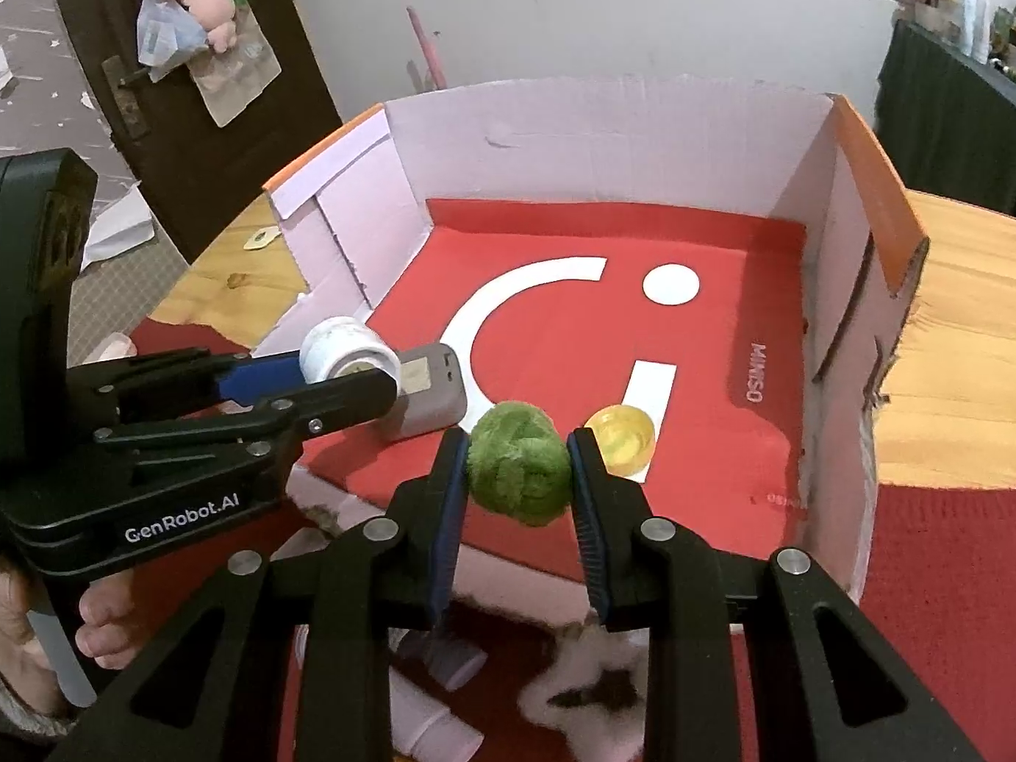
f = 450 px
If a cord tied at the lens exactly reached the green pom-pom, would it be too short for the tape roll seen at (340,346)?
yes

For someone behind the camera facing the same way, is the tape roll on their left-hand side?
yes

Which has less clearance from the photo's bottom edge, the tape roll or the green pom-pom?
the green pom-pom

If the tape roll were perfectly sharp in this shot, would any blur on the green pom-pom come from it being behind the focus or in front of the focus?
in front of the focus

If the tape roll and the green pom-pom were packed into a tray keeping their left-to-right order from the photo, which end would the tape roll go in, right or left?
left

